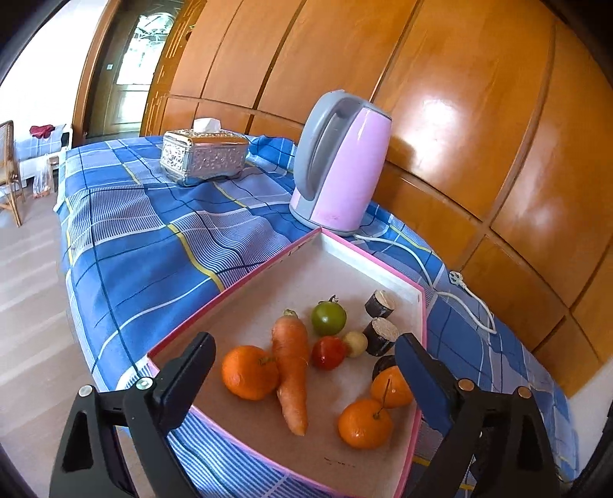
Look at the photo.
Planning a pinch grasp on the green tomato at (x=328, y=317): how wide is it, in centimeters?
Approximately 3.3 centimeters.

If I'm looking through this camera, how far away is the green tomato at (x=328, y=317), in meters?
Approximately 0.213 meters.

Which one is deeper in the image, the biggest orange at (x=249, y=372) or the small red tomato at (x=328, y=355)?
The small red tomato.

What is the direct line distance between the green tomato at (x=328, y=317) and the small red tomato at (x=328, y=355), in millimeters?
Approximately 39 millimeters.

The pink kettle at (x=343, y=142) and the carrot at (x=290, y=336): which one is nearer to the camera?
The carrot.

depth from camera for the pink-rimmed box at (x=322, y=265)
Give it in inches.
Approximately 13.0 inches.

